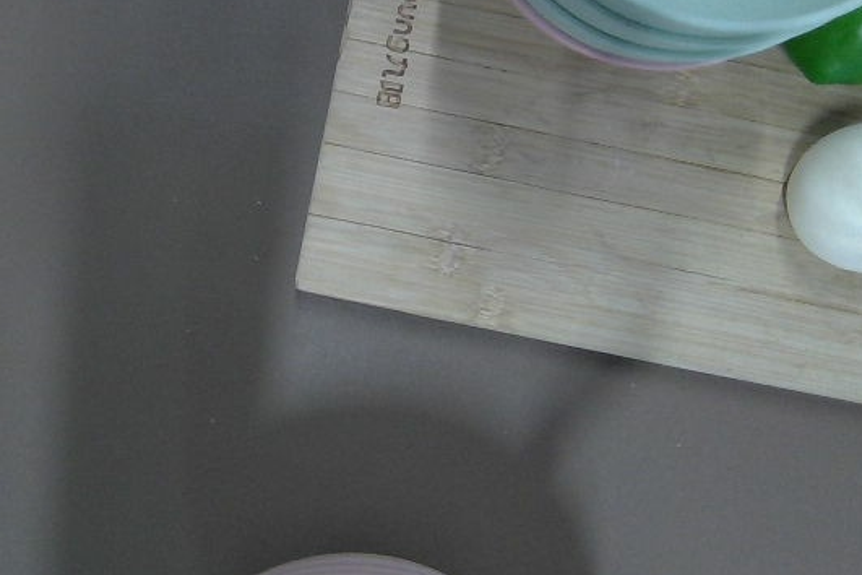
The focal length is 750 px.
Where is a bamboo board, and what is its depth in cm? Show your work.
Pixel: (552, 195)
Opposite edges: (343, 42), (819, 137)
Apparent size = √((819 − 343)² + (137 − 42)²) = 485 px
Actual size ≈ 20.3 cm
Distance from the camera = focal length × actual size ÷ apparent size = 750 × 20.3 ÷ 485 = 31.4 cm
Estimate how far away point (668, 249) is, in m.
0.317
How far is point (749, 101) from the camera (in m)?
0.312
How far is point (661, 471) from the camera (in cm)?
33.8
